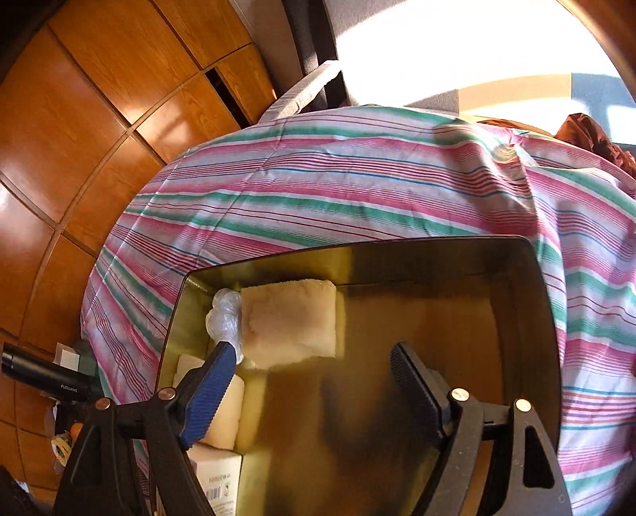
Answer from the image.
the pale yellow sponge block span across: 2.8 in.
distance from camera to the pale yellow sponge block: 6.5 in.
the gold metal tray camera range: 6.2 in.
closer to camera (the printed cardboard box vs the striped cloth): The printed cardboard box.
